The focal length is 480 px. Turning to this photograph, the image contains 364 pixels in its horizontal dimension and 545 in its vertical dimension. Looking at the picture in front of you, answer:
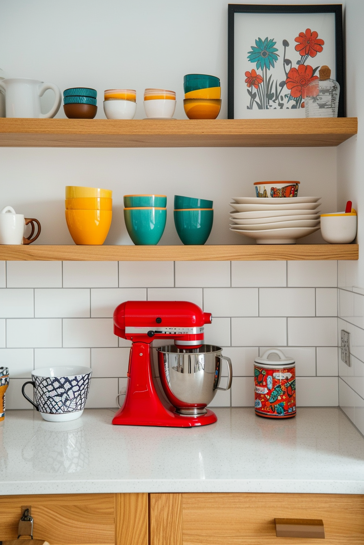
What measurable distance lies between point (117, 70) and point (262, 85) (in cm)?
50

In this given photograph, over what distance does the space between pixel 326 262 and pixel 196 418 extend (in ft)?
2.30

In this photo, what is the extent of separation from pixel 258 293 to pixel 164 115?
68cm

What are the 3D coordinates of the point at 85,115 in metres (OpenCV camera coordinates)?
(-0.29, -0.48, 1.46)

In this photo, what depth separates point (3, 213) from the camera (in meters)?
1.46

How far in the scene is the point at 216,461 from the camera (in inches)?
49.8

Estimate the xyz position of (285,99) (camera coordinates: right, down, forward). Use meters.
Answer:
(0.35, -0.58, 1.62)

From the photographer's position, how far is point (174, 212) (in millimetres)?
1503

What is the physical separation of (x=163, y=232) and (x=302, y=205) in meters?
0.44

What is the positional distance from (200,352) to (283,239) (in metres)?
0.48

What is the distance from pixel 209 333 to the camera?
1693 millimetres

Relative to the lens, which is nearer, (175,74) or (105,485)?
(105,485)

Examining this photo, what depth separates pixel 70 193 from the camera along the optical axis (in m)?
1.44

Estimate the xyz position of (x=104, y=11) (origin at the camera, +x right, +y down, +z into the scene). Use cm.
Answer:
(-26, -89, 164)

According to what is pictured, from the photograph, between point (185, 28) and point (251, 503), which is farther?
point (185, 28)

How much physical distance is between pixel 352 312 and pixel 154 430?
2.35 ft

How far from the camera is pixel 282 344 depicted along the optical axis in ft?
5.58

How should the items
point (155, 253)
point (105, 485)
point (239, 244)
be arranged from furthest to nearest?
point (239, 244)
point (155, 253)
point (105, 485)

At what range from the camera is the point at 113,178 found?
1.68 meters

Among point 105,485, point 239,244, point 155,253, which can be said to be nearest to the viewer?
point 105,485

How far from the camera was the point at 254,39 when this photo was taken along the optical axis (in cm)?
161

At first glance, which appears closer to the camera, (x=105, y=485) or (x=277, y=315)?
(x=105, y=485)

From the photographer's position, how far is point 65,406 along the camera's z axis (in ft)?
5.02
